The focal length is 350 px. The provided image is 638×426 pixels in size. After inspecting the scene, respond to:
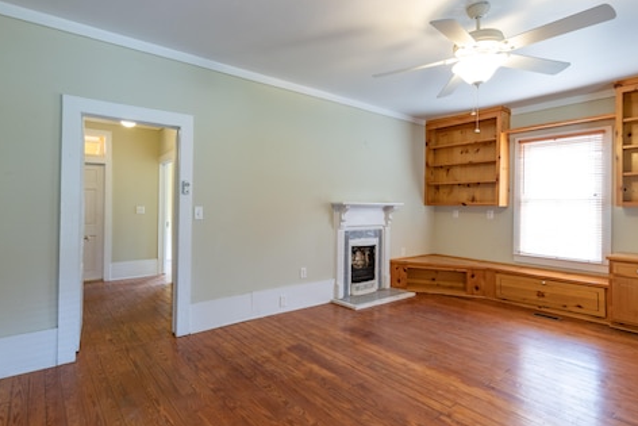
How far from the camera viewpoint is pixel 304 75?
149 inches

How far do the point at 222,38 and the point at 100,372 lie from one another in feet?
9.28

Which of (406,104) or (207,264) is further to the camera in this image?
(406,104)

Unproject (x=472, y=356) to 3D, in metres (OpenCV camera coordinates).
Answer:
(1.30, 1.21, 3.07)

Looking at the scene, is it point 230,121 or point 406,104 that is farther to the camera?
point 406,104

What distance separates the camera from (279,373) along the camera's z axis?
8.78 ft

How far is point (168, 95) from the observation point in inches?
125

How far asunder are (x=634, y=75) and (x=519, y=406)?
3.64 metres

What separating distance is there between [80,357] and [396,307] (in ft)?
10.9

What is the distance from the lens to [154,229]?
5983 mm

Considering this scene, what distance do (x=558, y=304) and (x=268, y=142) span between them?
386 centimetres

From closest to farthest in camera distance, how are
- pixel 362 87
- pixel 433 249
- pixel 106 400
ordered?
pixel 106 400
pixel 362 87
pixel 433 249

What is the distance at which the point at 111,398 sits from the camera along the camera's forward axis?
2.31 meters

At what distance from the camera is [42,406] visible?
86.2 inches

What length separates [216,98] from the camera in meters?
3.47

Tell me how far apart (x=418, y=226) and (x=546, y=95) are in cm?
249

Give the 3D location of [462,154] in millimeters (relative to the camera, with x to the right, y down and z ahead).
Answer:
(2204, -908, 5434)

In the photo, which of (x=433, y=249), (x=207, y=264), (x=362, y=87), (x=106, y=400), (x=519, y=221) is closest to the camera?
(x=106, y=400)

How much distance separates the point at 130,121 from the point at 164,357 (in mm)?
2035

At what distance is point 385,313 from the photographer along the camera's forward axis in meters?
4.20

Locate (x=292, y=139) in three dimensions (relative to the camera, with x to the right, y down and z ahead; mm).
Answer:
(-318, -874, 4103)

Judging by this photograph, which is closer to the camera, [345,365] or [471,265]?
[345,365]

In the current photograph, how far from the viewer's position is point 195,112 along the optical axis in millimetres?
3335
